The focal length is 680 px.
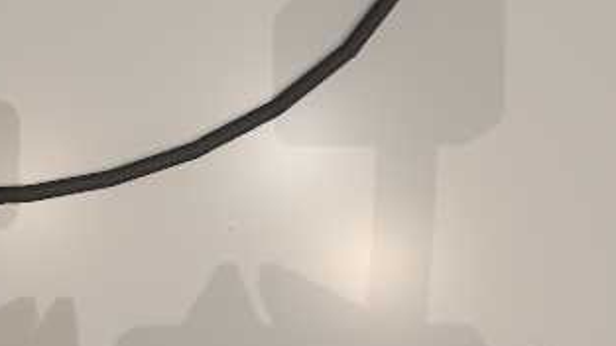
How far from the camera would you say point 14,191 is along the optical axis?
0.697 feet

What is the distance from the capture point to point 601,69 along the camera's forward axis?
26.4 cm

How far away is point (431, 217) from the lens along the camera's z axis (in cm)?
25.2

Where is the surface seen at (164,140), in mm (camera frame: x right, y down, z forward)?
(-50, -11, 229)

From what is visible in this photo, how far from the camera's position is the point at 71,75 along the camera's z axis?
22.1 centimetres

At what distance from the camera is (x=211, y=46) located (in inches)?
9.13

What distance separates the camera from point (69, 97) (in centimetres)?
22.1

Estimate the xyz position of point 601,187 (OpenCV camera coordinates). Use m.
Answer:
(0.104, 0.006, 0.266)

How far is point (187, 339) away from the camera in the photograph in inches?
9.16

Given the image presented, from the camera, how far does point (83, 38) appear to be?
0.222 m

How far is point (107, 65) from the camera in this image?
0.735ft
